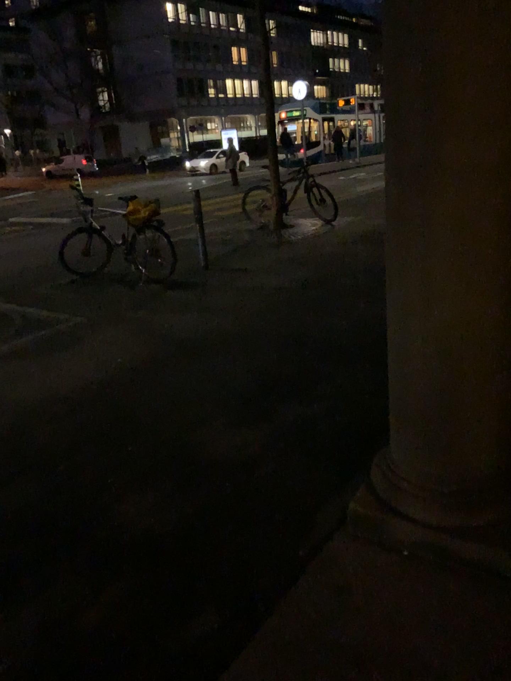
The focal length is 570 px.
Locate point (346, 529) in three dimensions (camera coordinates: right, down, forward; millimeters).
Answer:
(339, 726, 2100)

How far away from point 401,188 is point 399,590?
125 centimetres

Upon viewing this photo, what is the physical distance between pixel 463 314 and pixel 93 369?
293cm

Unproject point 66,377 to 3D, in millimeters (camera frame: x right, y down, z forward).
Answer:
(-1294, 308, 3916)

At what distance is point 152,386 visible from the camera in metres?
3.65

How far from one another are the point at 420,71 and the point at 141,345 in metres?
3.25

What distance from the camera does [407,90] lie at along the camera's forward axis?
157cm

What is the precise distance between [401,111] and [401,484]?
1221 millimetres

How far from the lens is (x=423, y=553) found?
1.91m

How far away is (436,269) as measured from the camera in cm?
169

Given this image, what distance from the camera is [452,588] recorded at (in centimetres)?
179

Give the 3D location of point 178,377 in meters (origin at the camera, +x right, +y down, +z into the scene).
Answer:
(-0.50, 0.29, 3.72)

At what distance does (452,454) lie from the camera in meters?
1.88

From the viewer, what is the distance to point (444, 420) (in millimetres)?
1854

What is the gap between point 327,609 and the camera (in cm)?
176

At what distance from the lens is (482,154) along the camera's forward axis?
1557 mm
